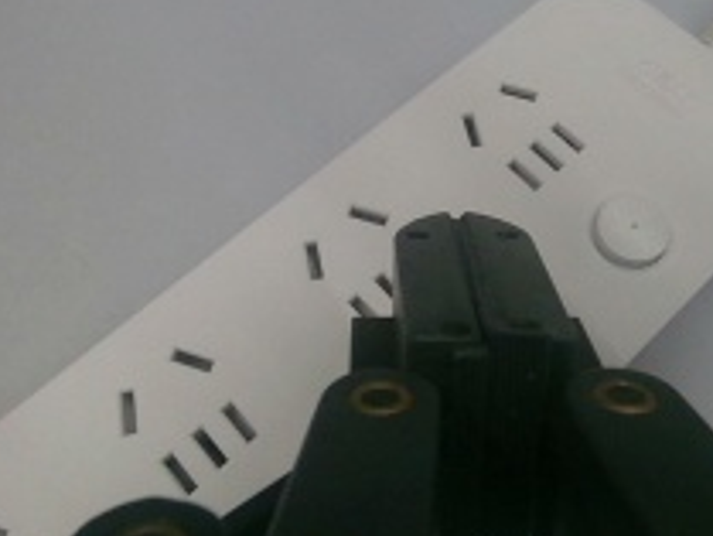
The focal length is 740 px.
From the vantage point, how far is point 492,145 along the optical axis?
0.482ft

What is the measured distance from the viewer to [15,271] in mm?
172

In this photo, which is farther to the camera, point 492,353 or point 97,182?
point 97,182

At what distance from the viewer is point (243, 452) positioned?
4.99 inches

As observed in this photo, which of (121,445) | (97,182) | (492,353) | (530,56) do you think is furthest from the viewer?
(97,182)

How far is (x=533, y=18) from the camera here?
158mm

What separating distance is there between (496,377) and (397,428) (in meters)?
0.013

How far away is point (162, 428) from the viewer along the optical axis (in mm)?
128

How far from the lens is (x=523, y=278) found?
3.38 inches

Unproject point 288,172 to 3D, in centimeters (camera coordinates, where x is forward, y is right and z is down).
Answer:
(18.0, -1.7, -2.3)

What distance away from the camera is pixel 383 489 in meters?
0.059

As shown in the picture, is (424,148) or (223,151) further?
(223,151)

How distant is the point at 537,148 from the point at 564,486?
90 mm

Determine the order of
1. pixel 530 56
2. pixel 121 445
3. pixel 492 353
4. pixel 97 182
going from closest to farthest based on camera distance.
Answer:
pixel 492 353 → pixel 121 445 → pixel 530 56 → pixel 97 182

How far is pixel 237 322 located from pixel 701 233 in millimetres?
89

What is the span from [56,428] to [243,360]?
34 millimetres

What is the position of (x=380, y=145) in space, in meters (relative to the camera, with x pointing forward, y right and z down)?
(0.147, 0.005, -0.025)

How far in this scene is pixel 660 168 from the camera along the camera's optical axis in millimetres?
144

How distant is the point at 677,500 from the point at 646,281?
8.6 centimetres

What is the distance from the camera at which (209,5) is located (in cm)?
19.9

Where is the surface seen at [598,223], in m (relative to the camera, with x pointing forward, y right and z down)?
(0.139, 0.046, -0.008)

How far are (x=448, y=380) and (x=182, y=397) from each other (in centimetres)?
6.8

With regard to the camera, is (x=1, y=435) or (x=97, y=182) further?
(x=97, y=182)
